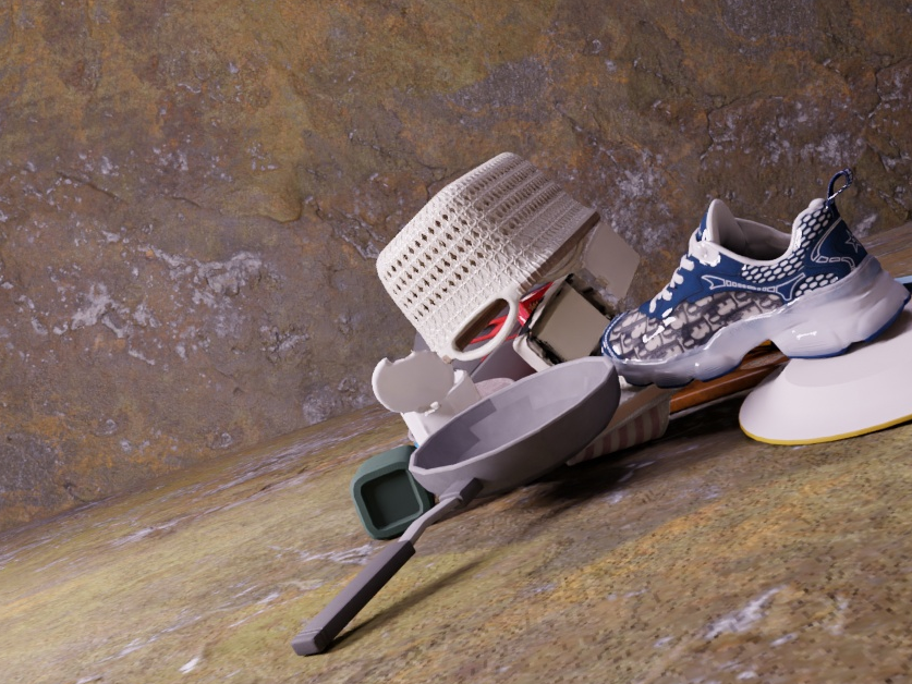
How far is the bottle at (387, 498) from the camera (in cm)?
87.8
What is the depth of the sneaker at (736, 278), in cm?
80.1
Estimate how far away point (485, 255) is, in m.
0.951
